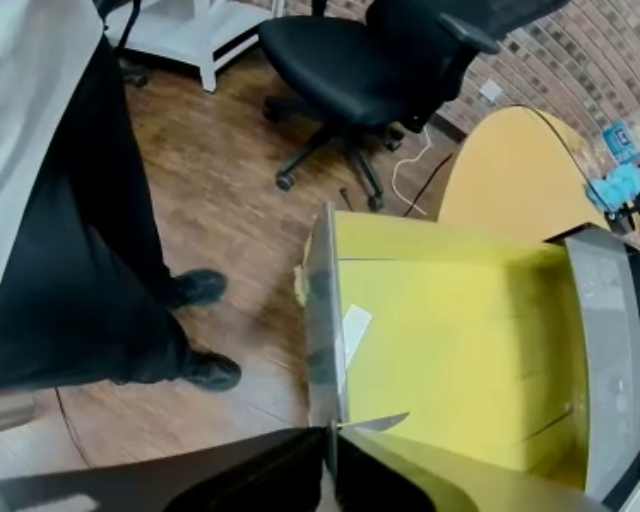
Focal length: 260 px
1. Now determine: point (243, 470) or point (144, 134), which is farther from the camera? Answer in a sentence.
Measured from the camera, the farther of point (243, 470) and point (144, 134) is point (144, 134).
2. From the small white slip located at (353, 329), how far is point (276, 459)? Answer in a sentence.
The actual distance between the small white slip located at (353, 329) and point (276, 459) is close to 87 millimeters.
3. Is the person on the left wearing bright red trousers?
No, the trousers are dark.
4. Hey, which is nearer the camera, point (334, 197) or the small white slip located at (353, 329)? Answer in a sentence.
Between point (334, 197) and the small white slip located at (353, 329), the one that comes first in depth is the small white slip located at (353, 329).
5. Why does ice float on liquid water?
Ice floats because it is less dense than liquid water.
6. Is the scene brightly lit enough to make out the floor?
Yes, the lighting is good enough to see the wood-look floor clearly.
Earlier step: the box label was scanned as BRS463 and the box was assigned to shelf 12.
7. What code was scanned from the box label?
BRS463
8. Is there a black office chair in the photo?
Yes, there is.
